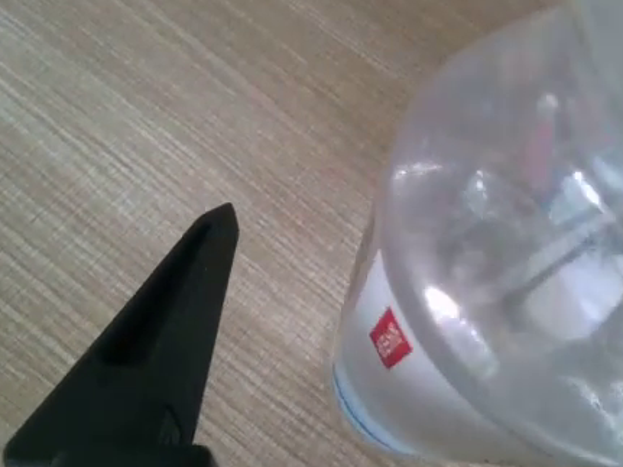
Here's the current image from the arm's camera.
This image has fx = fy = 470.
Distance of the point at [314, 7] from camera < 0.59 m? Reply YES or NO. YES
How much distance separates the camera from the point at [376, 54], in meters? 0.245 m
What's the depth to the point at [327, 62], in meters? 0.242 m
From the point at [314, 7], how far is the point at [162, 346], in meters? 0.220 m
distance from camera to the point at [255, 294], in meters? 0.205 m
